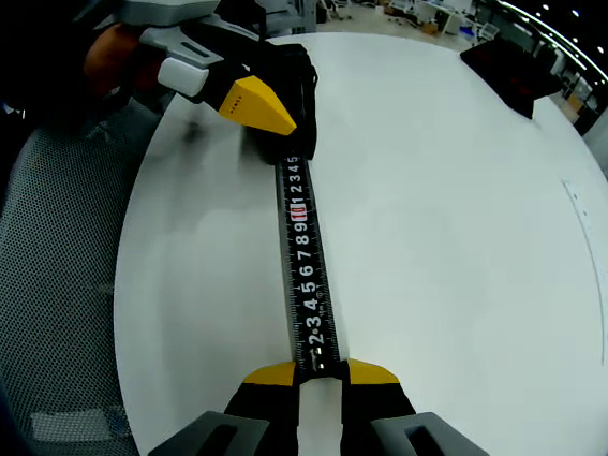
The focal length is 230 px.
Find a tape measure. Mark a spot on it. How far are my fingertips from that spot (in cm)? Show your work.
Where the fingertips would meet: at (328, 351), depth ~ 12.5 cm
Tape measure: at (310, 308), depth ~ 11.7 cm
Ahead = object depth - fingertip depth = 11.7 - 12.5 = -0.8 cm
Right of the fingertips ~ -1.0 cm
Down from the fingertips ~ -3.0 cm
Total distance = sqrt(ahead**2 + right**2 + down**2) = sqrt((-0.8)**2 + (-1.0)**2 + (-3.0)**2) = 3.3 cm
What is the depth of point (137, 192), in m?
0.175
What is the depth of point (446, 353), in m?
0.124
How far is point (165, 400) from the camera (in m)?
0.110
